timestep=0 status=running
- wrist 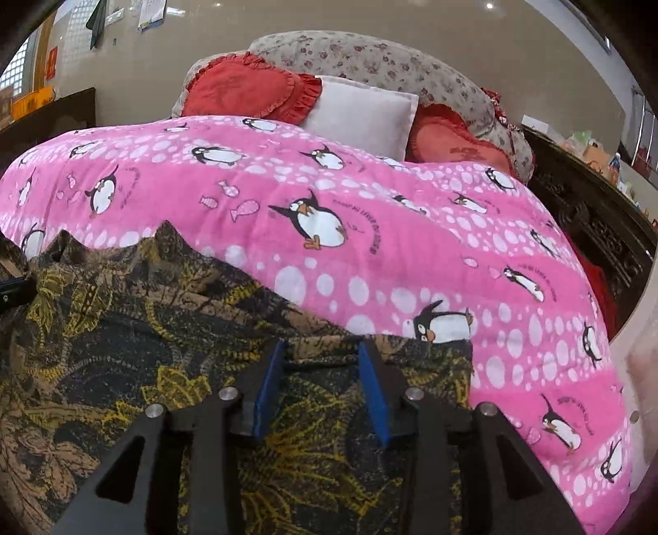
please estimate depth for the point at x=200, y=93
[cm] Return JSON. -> {"result_cm": 51.9}
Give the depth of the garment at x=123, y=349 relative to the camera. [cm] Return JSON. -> {"result_cm": 9.1}
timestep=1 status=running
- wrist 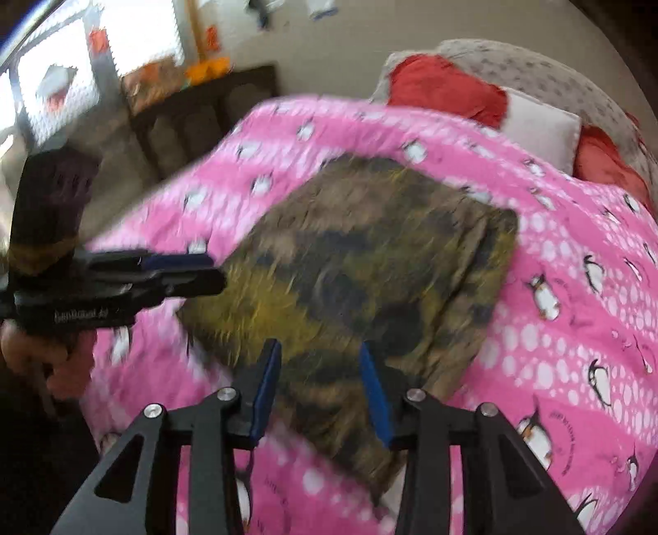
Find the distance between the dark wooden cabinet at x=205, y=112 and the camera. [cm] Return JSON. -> {"result_cm": 142.2}
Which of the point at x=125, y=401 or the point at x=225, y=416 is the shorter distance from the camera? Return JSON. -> {"result": "point at x=225, y=416"}
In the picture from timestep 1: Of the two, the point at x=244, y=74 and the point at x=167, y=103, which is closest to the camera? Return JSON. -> {"result": "point at x=167, y=103"}
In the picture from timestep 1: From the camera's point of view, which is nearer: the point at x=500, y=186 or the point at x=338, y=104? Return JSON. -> {"result": "point at x=500, y=186"}
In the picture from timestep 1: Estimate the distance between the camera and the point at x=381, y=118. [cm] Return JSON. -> {"result_cm": 34.9}
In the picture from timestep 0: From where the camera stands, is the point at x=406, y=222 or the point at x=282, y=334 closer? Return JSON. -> {"result": "point at x=282, y=334"}
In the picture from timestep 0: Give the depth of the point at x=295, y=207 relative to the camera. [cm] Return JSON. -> {"result_cm": 16.0}
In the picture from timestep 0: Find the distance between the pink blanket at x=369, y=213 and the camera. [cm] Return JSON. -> {"result_cm": 17.2}
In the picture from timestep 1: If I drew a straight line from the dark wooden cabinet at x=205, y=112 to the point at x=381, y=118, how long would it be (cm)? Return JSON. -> {"result_cm": 173.0}
